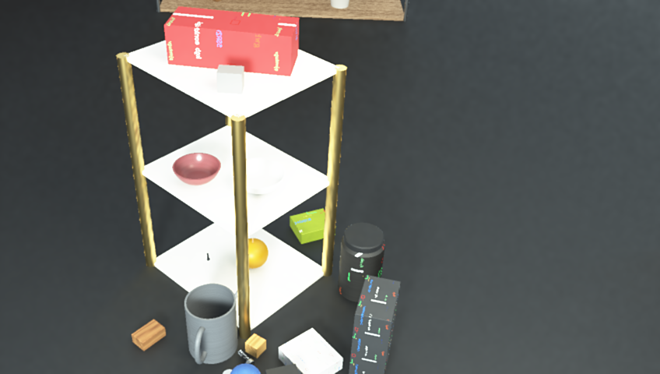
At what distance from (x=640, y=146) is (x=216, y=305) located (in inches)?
49.72

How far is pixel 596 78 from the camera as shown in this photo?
7.270 feet

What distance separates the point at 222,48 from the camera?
1.110 metres

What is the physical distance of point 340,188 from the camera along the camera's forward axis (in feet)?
5.490

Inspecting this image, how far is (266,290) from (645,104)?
1.362 meters

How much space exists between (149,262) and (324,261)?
0.355 meters

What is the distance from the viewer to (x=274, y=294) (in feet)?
4.485

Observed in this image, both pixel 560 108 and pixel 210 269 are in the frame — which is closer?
pixel 210 269

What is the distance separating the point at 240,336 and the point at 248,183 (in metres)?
0.282

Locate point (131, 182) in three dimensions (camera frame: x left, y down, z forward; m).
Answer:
(0.468, -0.010, 1.649)

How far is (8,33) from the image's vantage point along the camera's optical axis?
226.0cm

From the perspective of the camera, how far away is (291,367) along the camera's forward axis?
3.839 ft

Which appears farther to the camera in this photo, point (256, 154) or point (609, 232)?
point (609, 232)

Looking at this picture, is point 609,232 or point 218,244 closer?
point 218,244

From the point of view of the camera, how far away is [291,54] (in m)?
1.105

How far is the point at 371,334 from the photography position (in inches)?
45.27

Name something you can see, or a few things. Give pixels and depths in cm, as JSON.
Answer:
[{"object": "mug", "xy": [211, 332], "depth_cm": 118.5}, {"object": "bowl", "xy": [196, 168], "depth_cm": 129.2}]

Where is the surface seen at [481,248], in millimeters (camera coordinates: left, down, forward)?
(-329, 135, 1520)
